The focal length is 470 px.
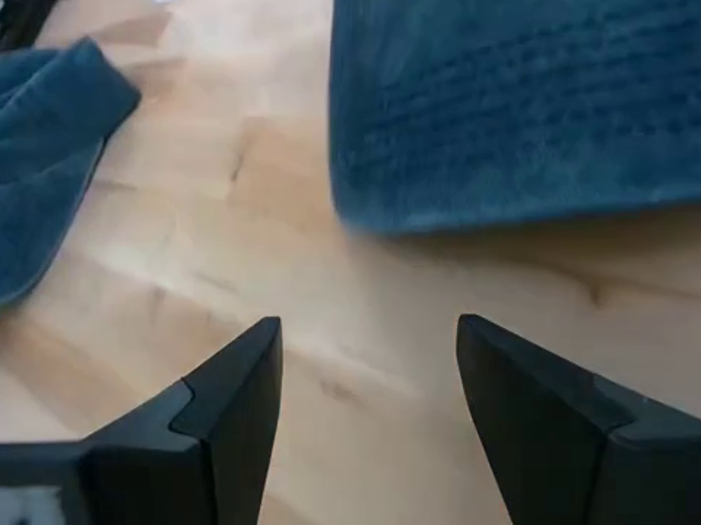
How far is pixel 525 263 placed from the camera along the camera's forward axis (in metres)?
0.13

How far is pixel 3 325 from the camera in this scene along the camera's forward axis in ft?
0.99

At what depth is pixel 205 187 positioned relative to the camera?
9.04 inches

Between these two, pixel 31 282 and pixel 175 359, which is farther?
pixel 31 282

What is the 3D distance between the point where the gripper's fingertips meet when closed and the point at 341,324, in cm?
5.2

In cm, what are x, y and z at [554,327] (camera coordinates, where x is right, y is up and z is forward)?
(5.3, -1.7, 12.5)

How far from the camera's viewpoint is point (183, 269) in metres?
0.22

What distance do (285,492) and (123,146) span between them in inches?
9.44

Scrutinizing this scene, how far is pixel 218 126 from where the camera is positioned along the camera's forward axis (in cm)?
24.2

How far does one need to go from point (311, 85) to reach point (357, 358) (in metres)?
0.13

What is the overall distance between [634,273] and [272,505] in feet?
0.41

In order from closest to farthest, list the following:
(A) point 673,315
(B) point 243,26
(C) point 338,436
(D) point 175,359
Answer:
(A) point 673,315, (C) point 338,436, (D) point 175,359, (B) point 243,26

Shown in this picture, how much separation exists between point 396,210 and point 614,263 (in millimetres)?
59

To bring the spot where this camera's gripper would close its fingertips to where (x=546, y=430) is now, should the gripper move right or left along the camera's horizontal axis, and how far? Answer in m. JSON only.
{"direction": "right", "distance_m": 0.023}

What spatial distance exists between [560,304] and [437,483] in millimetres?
58

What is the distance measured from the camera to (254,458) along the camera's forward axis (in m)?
0.08

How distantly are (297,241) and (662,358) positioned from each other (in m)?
0.12

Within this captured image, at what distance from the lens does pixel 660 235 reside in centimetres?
11.9

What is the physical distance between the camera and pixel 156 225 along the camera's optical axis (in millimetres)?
241

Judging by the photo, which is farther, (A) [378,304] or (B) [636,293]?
(A) [378,304]

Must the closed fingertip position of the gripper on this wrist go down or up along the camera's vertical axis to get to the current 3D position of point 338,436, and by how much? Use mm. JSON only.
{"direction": "down", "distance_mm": 36}

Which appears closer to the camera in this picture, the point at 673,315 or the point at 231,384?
the point at 231,384

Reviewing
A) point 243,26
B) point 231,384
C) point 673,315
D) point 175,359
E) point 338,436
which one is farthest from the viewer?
point 243,26

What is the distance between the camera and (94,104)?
0.939 feet

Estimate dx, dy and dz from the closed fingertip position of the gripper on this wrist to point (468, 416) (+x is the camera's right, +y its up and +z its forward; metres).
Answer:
(0.025, -0.024, 0.020)

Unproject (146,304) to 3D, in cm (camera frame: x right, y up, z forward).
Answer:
(-9.8, -2.0, 22.4)

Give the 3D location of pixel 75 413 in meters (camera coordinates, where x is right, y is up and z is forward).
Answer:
(-0.134, -0.074, 0.225)
